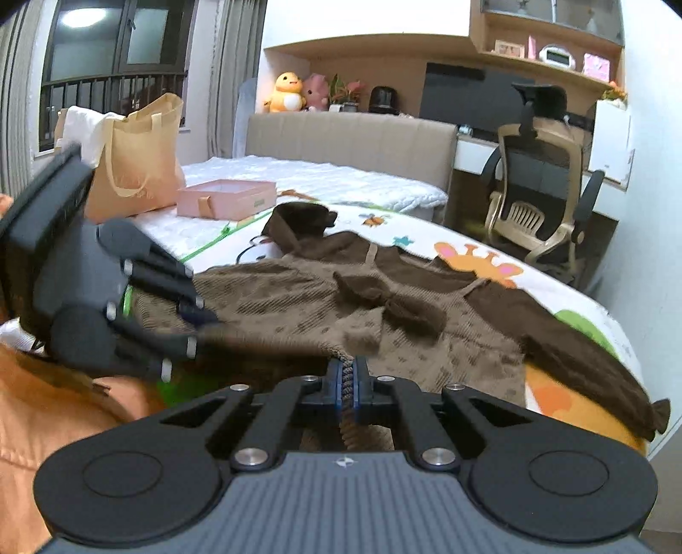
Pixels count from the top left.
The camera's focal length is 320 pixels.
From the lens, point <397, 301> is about 0.36 m away.
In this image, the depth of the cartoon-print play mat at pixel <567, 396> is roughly 0.26 m.
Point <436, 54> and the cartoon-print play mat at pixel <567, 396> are 2.09 m apart.
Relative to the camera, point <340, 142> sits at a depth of 1.69 m.
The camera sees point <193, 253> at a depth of 0.49 m.
